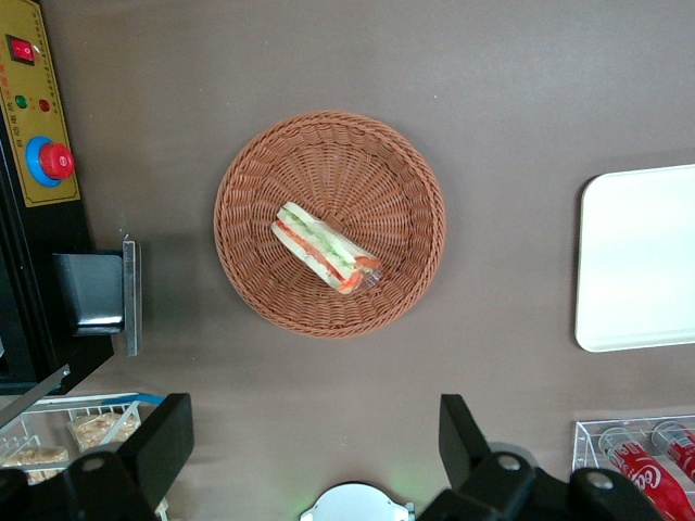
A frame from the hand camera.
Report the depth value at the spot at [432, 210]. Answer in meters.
That's 0.520 metres.

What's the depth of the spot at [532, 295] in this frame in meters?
Close to 0.614 metres.

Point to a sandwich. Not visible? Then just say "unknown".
[325, 246]

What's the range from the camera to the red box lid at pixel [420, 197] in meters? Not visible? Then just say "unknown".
unknown

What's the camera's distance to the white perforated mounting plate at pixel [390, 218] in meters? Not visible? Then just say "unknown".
unknown

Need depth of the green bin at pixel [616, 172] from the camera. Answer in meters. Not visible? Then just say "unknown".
unknown

